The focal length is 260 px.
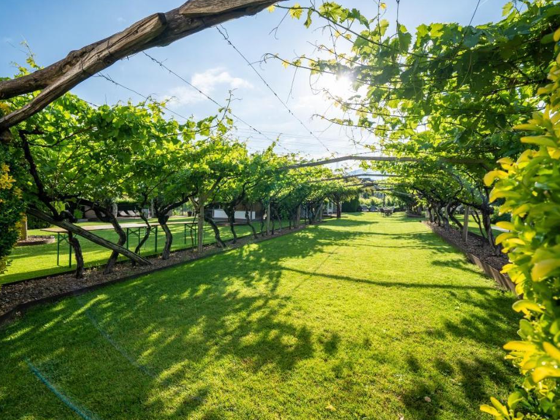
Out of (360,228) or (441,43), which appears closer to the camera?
(441,43)

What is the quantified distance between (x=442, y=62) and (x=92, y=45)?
3.88 metres

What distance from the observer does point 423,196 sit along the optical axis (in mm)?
21008

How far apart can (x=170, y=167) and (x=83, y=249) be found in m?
7.60

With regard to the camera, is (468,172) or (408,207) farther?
(408,207)

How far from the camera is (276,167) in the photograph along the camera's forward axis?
11.6 m

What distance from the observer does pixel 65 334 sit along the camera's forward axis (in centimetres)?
378

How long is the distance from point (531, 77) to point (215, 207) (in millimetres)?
18308

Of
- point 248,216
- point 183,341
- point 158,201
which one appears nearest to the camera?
point 183,341

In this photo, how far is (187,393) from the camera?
9.04ft

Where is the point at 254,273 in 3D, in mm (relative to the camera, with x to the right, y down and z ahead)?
(-831, 1903, 7649)

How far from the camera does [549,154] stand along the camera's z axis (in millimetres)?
1100

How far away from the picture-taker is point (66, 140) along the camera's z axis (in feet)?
15.4

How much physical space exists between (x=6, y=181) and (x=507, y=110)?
7.41 m

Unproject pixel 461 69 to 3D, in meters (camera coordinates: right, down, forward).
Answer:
(1.88, -1.47, 2.86)

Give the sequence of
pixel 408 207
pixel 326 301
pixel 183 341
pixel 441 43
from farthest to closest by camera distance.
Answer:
pixel 408 207
pixel 326 301
pixel 183 341
pixel 441 43

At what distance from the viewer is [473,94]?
3.15 meters

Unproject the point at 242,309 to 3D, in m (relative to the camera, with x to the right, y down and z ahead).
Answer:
(-0.76, 1.95, 4.98)

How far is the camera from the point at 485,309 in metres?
5.15

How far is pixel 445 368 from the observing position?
3374mm

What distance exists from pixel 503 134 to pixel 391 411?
3.76m

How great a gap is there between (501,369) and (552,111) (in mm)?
3529

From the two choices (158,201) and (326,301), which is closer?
(326,301)
